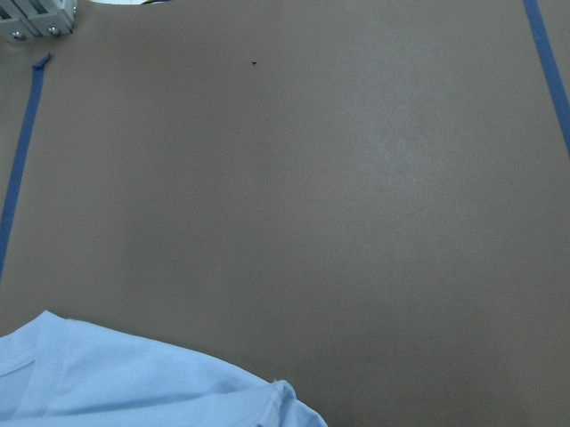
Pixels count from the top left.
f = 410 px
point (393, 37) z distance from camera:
12.6 inches
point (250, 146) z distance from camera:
11.9 inches
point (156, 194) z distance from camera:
11.7 inches
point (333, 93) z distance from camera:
12.2 inches
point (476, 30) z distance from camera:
12.4 inches
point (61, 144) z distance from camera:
12.7 inches
